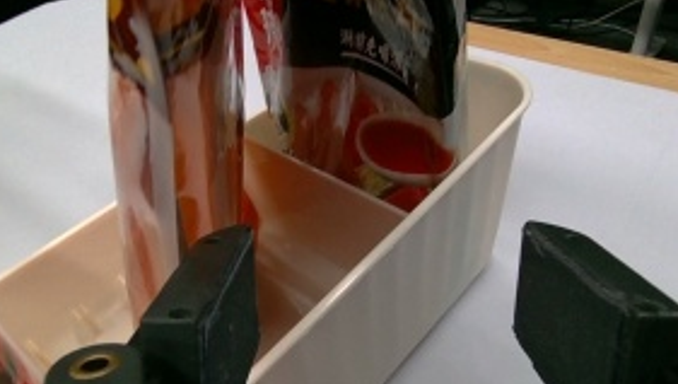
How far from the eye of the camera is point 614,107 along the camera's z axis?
0.341 metres

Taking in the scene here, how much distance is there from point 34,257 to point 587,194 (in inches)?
10.73

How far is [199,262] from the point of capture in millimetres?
83

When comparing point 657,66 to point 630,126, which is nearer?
point 630,126

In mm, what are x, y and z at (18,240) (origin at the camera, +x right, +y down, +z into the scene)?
(-192, 29, 313)

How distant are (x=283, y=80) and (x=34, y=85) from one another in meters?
0.329

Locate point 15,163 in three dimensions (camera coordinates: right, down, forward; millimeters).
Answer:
(-231, -20, 378)

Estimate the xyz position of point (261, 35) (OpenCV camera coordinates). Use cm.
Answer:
(-3.6, -7.3, 25.0)

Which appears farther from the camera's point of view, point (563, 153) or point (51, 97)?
point (51, 97)

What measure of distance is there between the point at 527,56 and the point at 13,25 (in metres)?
0.535

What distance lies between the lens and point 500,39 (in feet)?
1.488

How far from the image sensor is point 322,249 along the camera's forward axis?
0.247 meters

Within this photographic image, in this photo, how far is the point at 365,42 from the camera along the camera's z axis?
0.194 m

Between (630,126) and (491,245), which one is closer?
(491,245)

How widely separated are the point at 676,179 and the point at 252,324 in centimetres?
28.1

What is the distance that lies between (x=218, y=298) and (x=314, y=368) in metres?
0.084

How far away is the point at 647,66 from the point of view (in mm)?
402

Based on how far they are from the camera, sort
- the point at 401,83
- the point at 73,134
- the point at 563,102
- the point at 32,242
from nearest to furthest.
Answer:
1. the point at 401,83
2. the point at 32,242
3. the point at 563,102
4. the point at 73,134

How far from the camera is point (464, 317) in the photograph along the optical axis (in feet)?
0.769

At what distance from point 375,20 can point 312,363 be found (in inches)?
4.55

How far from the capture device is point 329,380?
0.521ft

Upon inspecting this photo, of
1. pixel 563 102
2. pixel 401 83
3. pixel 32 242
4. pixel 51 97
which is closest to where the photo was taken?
pixel 401 83

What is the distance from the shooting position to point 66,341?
9.24 inches
